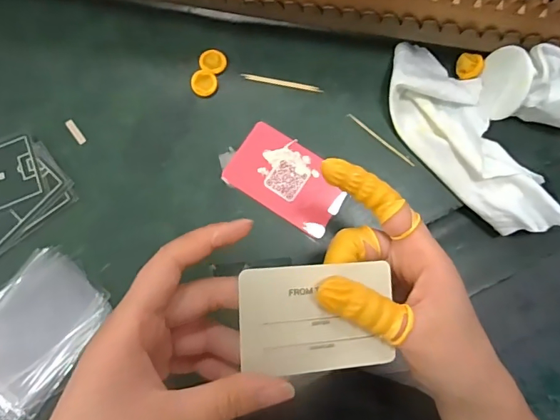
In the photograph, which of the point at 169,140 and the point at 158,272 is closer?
the point at 158,272

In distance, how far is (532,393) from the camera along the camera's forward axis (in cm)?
106.8

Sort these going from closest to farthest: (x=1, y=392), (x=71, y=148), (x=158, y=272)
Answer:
(x=158, y=272) < (x=1, y=392) < (x=71, y=148)

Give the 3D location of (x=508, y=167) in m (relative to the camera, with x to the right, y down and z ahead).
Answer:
(0.164, -0.032, 0.332)

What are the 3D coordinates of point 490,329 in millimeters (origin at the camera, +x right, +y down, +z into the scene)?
(477, 266, 1078)

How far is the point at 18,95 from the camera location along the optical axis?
13.80 inches

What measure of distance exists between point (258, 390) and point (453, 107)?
0.256 meters

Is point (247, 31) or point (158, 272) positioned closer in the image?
point (158, 272)

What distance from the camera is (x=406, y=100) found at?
35.2cm

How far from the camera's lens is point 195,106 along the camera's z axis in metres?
0.351

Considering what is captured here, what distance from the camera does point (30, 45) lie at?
1.169 ft

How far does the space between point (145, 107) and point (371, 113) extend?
177mm

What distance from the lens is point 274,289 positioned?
24.0cm

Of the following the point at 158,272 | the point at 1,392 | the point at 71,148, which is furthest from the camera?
the point at 71,148

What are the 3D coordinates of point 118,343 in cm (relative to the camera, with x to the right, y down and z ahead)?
(-7.2, 5.8, 20.7)

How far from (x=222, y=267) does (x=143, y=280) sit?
11.6cm

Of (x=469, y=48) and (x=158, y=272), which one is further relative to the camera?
(x=469, y=48)

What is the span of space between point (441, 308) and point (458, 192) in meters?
0.116

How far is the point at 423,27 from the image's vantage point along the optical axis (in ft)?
1.069

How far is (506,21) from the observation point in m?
0.306

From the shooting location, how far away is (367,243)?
263mm

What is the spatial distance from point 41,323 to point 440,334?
25.8 centimetres

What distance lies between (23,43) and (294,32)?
21.9cm
